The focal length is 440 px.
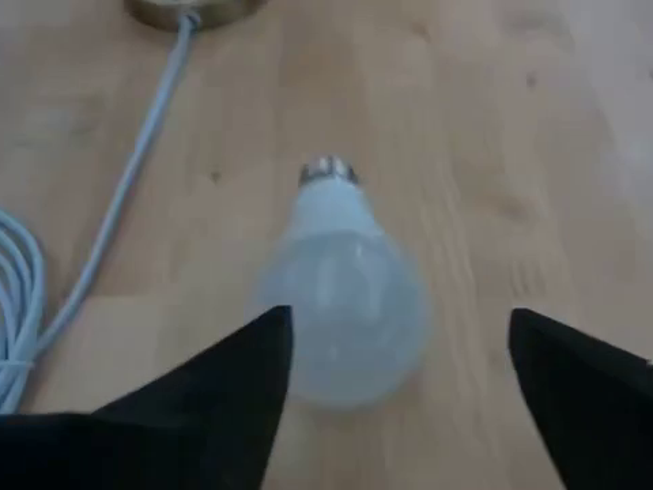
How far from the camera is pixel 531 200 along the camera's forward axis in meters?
0.200

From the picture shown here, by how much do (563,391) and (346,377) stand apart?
0.296 ft

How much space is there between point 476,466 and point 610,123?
18.4 cm

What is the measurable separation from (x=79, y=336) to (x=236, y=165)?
9.8 centimetres

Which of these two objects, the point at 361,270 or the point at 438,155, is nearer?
the point at 361,270

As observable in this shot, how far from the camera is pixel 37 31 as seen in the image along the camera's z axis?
27.2cm

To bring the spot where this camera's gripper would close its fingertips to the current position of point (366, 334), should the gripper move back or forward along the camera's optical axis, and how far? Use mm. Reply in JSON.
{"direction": "forward", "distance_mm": 57}

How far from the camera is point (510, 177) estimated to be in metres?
0.207

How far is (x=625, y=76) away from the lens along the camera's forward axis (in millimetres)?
238

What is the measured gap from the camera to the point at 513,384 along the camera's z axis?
6.30 inches

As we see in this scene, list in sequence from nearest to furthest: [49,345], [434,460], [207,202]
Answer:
[434,460]
[49,345]
[207,202]

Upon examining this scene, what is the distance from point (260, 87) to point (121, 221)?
3.95 inches

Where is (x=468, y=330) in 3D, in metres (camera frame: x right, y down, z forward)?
(0.055, 0.033, 0.170)

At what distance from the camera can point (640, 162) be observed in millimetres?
208

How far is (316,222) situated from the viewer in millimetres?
193

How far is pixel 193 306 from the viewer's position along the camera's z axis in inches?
7.06

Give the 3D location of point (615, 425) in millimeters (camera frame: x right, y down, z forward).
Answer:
(45, 28, 66)

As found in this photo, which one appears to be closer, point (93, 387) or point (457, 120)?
point (93, 387)

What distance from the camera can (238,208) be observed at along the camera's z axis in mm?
203

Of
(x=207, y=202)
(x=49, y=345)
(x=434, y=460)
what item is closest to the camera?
(x=434, y=460)

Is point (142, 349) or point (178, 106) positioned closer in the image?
point (142, 349)

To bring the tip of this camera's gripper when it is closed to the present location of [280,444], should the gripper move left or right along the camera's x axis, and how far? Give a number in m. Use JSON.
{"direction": "left", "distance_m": 0.033}

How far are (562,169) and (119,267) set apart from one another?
206 mm

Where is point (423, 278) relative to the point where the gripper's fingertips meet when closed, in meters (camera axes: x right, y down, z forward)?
(0.023, -0.005, 0.074)

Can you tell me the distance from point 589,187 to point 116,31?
0.275m

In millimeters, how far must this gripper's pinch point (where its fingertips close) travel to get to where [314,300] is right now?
70

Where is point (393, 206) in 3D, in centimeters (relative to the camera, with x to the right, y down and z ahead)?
(3.1, -1.7, 20.1)
